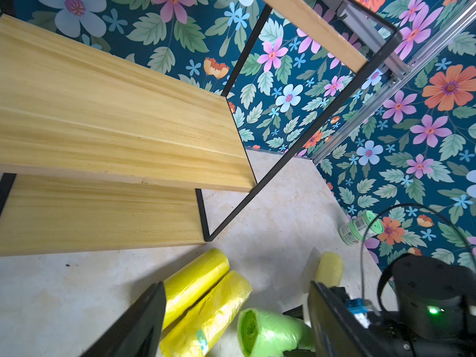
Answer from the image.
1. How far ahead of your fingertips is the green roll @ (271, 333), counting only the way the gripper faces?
Around 0.077 m.
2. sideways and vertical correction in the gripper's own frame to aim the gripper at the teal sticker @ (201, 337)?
Left 0.049 m, then down 0.193 m.
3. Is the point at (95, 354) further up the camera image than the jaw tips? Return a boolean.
False.
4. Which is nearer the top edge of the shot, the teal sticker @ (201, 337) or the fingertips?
The fingertips.
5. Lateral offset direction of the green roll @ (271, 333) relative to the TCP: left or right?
Right.
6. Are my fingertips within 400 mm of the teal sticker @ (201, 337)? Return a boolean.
True
